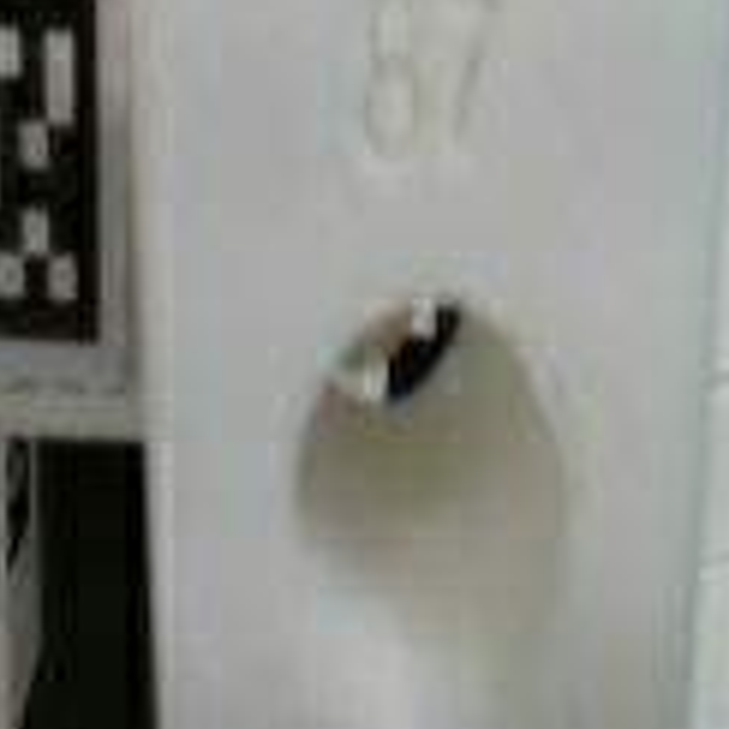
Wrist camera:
Let me know the depth of pixel (x=110, y=200). In meters, please. 0.092 meters
Checking: how far is pixel (x=14, y=427) from my camera right now, in meters? 0.093 meters
I need to know which is nearer the camera, pixel (x=20, y=319) or pixel (x=726, y=421). pixel (x=20, y=319)
Find how much deeper pixel (x=86, y=534) is than pixel (x=98, y=236) in this image. In meters, please. 0.106 meters
Find the distance between pixel (x=80, y=8) and the camera. In meters, please. 0.089 meters
